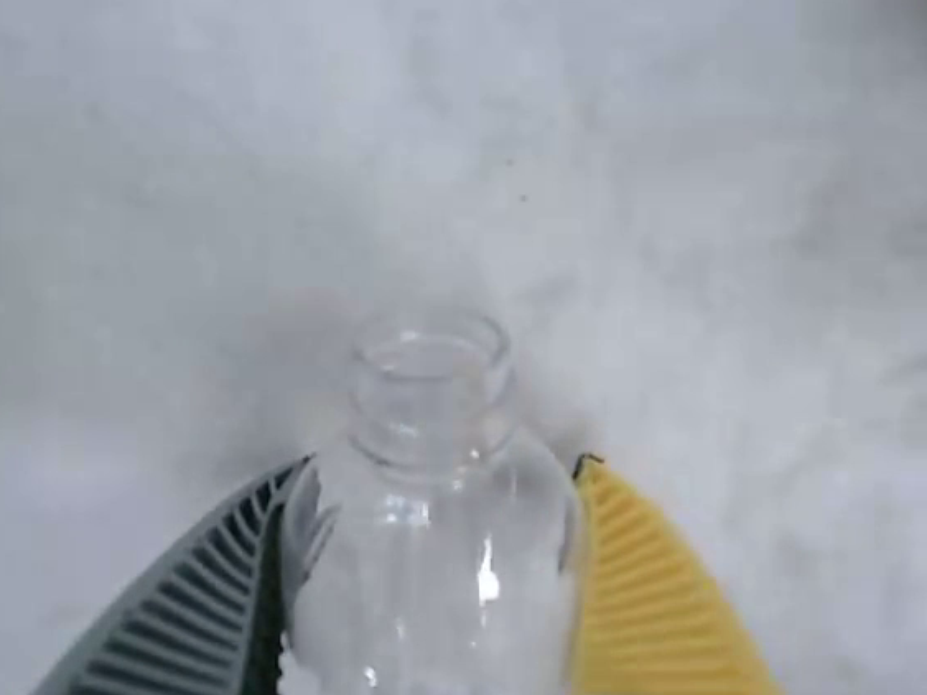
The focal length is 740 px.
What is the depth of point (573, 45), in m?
0.103
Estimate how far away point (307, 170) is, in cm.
11.2
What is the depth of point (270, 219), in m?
0.115
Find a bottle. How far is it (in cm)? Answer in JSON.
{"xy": [430, 529], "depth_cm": 10.7}
